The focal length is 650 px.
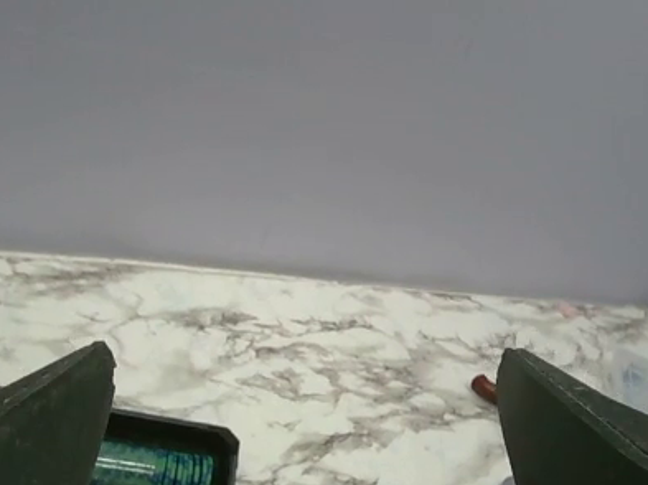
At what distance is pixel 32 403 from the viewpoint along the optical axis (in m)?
0.110

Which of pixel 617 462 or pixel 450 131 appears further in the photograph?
pixel 450 131

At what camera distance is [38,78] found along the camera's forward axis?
1.912 feet

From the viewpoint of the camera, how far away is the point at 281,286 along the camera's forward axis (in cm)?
77.4

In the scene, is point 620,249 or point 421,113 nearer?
point 421,113

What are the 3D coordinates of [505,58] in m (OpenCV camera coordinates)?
(0.190, -0.192, 0.686)

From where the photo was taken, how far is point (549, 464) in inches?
4.46

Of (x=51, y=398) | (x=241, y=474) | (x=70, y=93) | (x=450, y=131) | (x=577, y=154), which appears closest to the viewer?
(x=51, y=398)

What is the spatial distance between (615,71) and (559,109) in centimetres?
7.2

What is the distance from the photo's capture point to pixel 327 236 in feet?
2.558

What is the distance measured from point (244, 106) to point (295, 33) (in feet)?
0.285

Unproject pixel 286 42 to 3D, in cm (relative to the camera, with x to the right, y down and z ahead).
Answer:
(-3.5, -18.7, 61.7)

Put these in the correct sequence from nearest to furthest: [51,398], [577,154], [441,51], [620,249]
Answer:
[51,398] < [441,51] < [577,154] < [620,249]

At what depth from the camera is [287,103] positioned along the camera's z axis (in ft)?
2.158

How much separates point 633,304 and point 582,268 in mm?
156

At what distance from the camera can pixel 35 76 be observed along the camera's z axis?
1.906 feet

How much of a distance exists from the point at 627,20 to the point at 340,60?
0.316 meters

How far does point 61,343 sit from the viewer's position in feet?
1.951

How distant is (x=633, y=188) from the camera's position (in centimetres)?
85.9

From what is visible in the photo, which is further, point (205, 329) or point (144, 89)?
point (205, 329)

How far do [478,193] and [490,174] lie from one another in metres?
0.029

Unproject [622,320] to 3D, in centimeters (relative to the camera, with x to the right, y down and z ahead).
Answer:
(45.4, 11.9, 96.7)

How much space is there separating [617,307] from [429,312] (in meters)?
0.366
